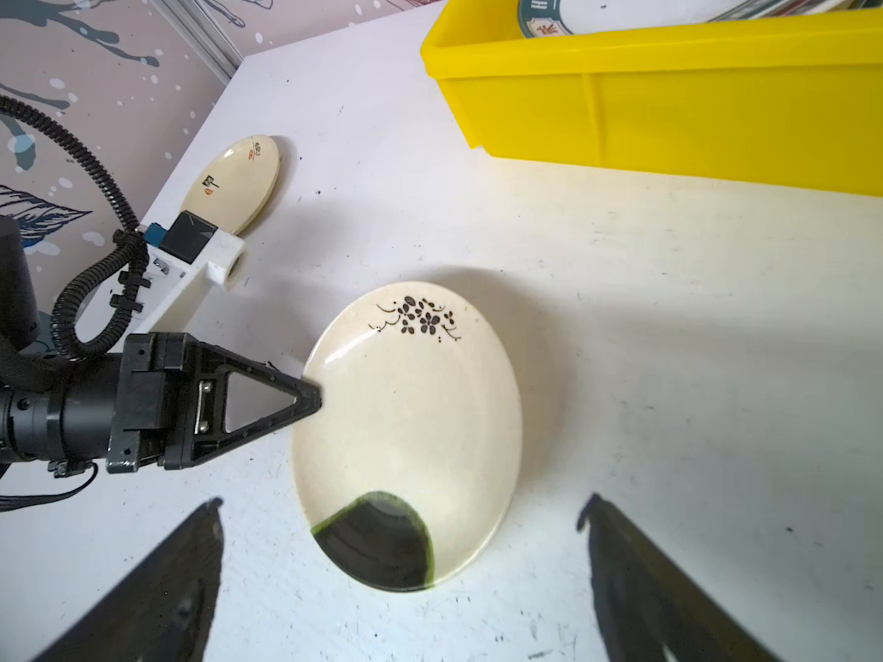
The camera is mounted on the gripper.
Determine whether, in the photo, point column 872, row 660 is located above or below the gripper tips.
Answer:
below
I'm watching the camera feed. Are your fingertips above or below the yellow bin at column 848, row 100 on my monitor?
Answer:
below
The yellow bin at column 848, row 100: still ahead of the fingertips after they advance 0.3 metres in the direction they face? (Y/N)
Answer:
N
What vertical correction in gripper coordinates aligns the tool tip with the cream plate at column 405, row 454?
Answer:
down by 10.1 centimetres
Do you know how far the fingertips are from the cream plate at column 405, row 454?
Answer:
15.2 centimetres
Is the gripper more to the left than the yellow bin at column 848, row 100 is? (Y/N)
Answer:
Y
